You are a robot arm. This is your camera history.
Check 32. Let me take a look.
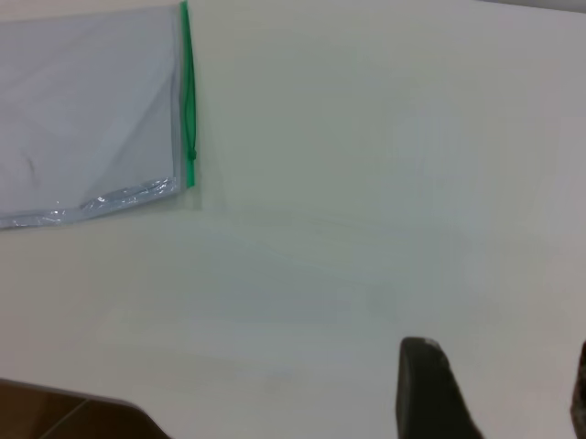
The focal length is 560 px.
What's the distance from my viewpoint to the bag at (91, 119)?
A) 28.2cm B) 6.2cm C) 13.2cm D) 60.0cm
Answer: D
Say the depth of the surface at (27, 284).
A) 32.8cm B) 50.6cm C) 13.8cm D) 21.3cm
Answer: B
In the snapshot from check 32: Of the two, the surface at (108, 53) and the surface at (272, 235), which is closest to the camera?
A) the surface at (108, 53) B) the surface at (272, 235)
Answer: B
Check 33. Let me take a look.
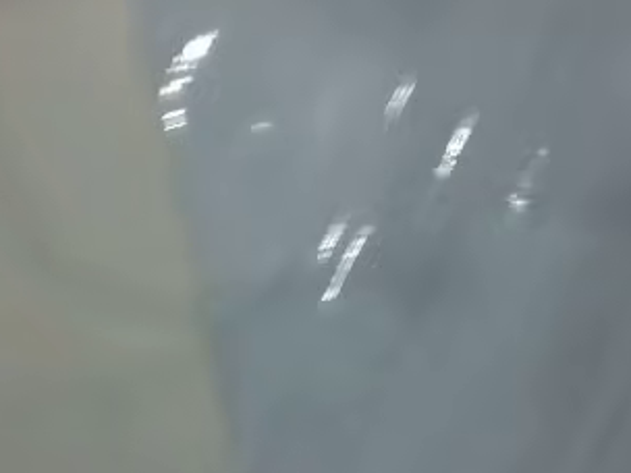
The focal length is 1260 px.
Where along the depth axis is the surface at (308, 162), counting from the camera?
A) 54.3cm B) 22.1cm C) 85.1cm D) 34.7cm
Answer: D
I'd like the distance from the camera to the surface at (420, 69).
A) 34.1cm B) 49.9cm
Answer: A
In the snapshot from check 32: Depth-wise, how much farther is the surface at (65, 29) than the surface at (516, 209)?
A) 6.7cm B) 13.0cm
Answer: B
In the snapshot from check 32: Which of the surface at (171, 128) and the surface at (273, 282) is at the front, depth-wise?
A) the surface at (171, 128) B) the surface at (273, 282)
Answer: B
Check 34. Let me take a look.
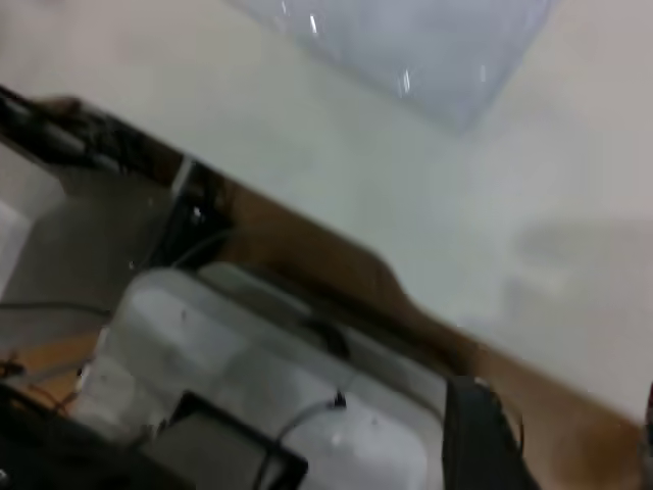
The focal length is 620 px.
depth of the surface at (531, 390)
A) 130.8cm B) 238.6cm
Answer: A
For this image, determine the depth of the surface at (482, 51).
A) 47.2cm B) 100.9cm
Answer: A
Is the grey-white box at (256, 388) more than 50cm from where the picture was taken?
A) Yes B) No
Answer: A
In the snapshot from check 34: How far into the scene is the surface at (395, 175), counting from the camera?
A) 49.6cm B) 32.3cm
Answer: A
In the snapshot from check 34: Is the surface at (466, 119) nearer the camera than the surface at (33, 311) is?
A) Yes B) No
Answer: A
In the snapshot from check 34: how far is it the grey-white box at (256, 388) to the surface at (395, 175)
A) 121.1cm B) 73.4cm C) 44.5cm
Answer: C
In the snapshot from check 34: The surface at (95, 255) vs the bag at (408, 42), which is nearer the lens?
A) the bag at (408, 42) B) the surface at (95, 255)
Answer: A
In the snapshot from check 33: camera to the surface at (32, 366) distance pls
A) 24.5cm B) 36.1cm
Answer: B
